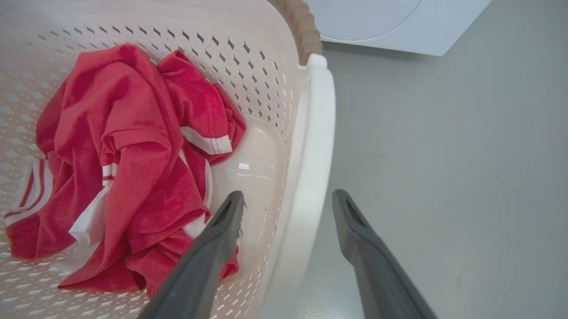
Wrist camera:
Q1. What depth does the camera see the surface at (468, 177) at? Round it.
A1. Looks like 8 in.

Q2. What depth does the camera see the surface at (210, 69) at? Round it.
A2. Looks like 7 in.

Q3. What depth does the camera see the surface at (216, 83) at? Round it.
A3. Looks like 7 in.

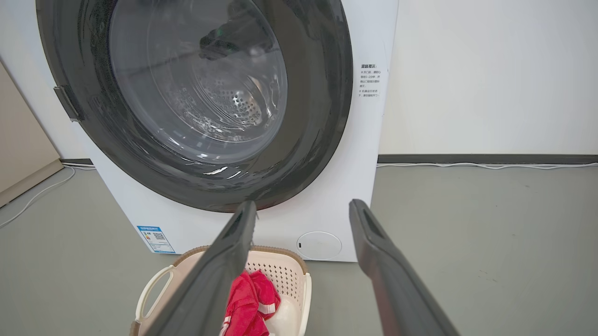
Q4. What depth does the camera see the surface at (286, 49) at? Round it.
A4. Looks like 12 in.

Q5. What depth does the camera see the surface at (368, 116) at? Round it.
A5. Looks like 15 in.

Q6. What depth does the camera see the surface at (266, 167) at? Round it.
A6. Looks like 16 in.

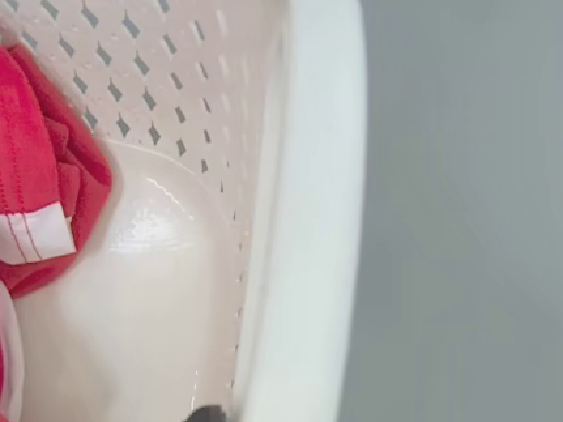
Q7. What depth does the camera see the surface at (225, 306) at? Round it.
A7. Looks like 8 in.

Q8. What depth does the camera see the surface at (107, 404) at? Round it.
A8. Looks like 8 in.

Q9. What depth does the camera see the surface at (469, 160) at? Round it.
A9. Looks like 9 in.

